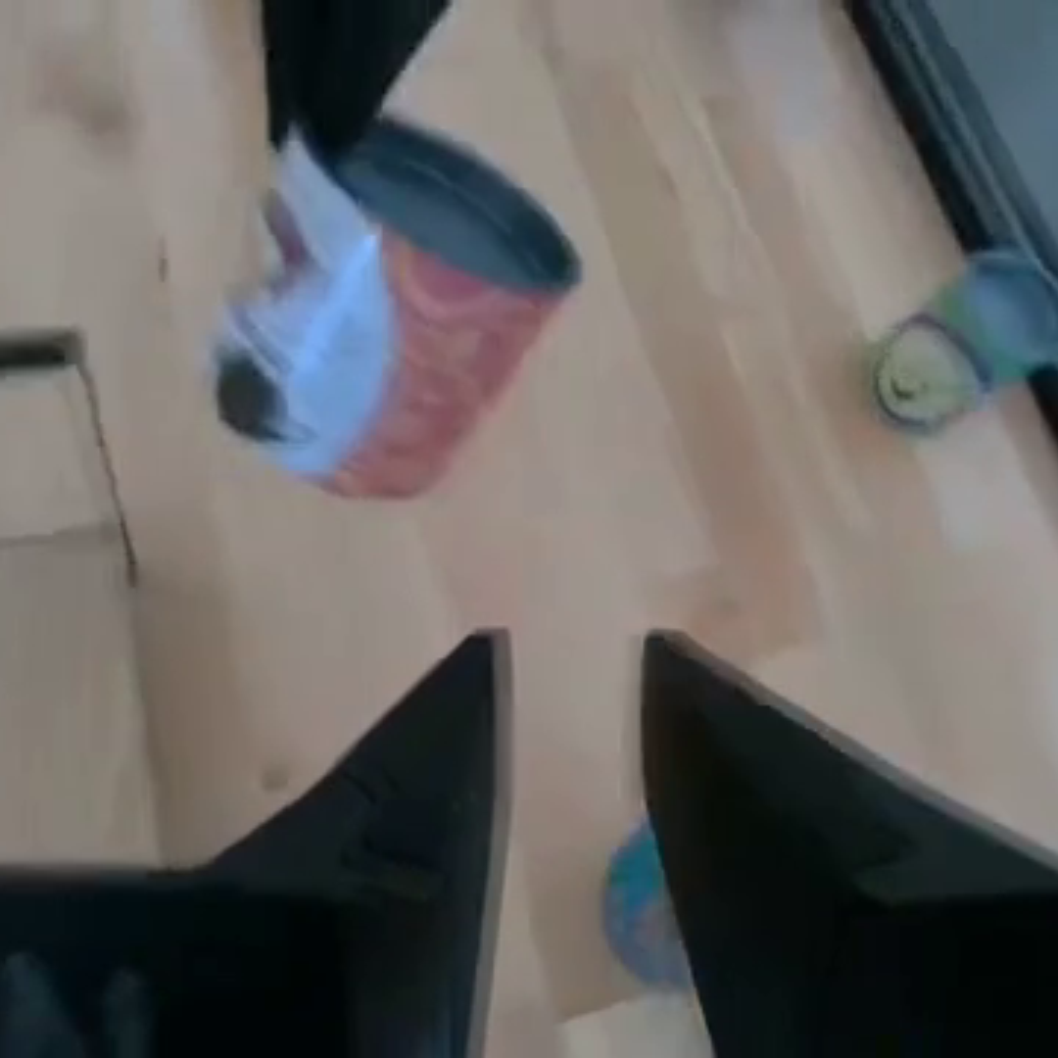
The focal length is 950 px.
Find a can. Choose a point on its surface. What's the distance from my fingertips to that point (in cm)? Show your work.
Where the fingertips would meet: at (568, 684), depth ≈ 10.9 cm
Can: at (374, 342), depth ≈ 17.7 cm
Forward = object depth - fingertip depth = 17.7 - 10.9 = 6.8 cm
Right of the fingertips ≈ -3.0 cm
Down from the fingertips ≈ -5.2 cm
Straight-line distance = sqrt(forward^2 + right^2 + down^2) = sqrt(6.8^2 + (-3.0)^2 + (-5.2)^2) = 9.1 cm
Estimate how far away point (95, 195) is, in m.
0.463
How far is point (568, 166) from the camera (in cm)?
54.8
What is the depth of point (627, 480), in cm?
47.8
